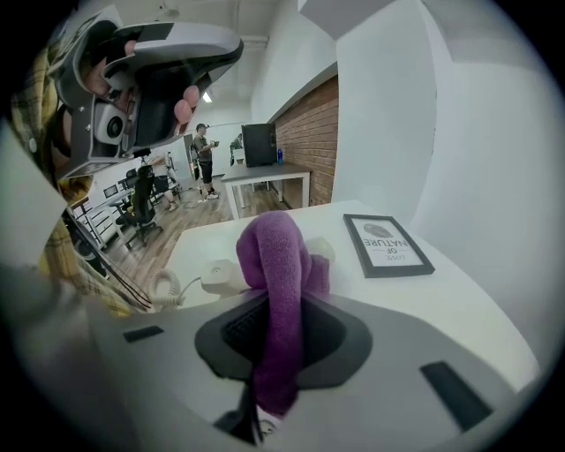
In this picture, how far from the camera is point column 324, row 185 in inches?
Answer: 41.7 inches
If I drew a straight line from the purple cloth at column 275, row 264 to point column 268, row 321, how long would it be in inches?
Answer: 1.7 inches
Give me the range from the camera to the purple cloth at column 275, row 264. I need it in inches.
Answer: 3.5 inches
I'd like the distance from the camera to the desk phone at column 212, row 274. I need it in inches.
Answer: 6.5 inches
